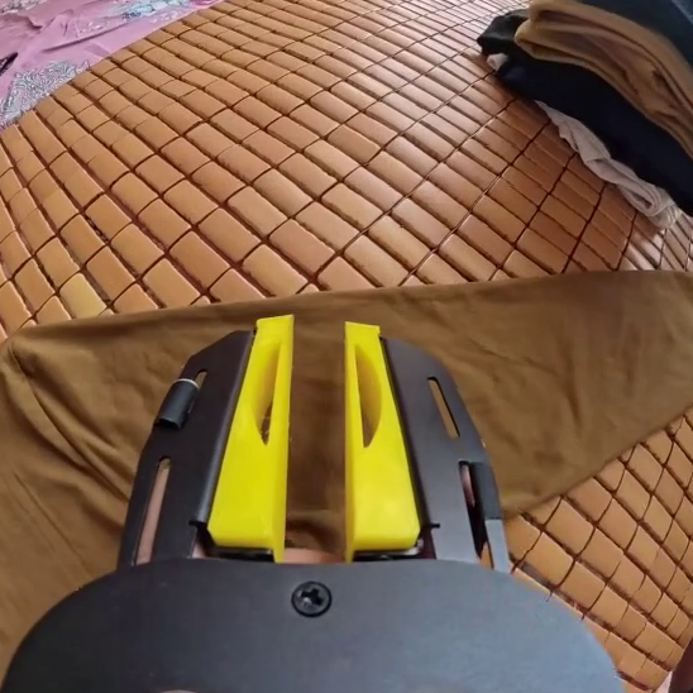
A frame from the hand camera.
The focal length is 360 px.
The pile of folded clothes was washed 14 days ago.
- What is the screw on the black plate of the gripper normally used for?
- It is normally used for fastening parts together.
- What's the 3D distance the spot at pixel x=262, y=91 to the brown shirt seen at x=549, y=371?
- 293 mm.
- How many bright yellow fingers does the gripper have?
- The gripper has two bright yellow fingers.
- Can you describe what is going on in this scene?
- A black gripper with yellow fingers is held over a brown garment spread on a mat of tan tiles. A pile of folded clothes sits at the upper right, and pink patterned fabric shows at the upper left.
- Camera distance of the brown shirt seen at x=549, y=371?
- 193 mm.
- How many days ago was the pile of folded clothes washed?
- 14 days ago
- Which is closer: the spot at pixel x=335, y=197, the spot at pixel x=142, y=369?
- The spot at pixel x=142, y=369.
